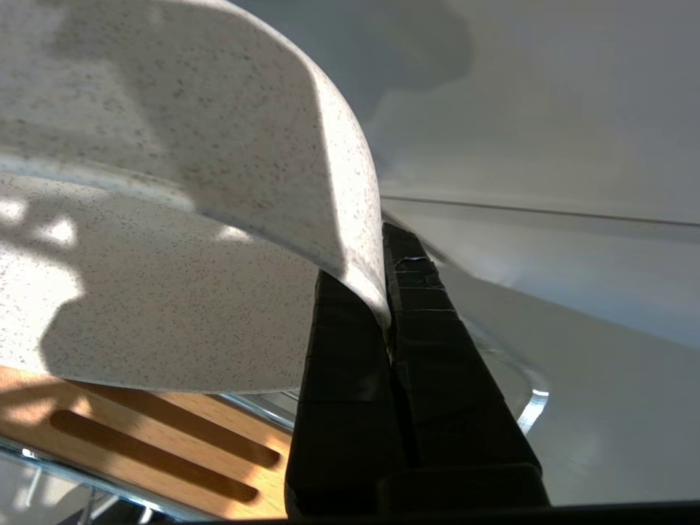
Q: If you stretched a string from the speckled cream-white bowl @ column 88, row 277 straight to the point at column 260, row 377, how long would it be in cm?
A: Roughly 7.0 centimeters.
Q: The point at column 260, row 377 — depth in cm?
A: Roughly 17.2 centimeters.
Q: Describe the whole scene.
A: A black gripper is pinching the rim of a pale, speckled dish in bright sunlight. Below it are a slotted wooden piece and some shiny metal wire, with plain grey-white surfaces to the right. Strong shadows fall across the dish and the wood.
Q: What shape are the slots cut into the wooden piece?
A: The slots are long and narrow with rounded ends.
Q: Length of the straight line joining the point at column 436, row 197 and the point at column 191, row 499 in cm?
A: Roughly 34.2 centimeters.
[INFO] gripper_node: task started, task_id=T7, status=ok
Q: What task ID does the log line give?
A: The task ID in the log line is T7.
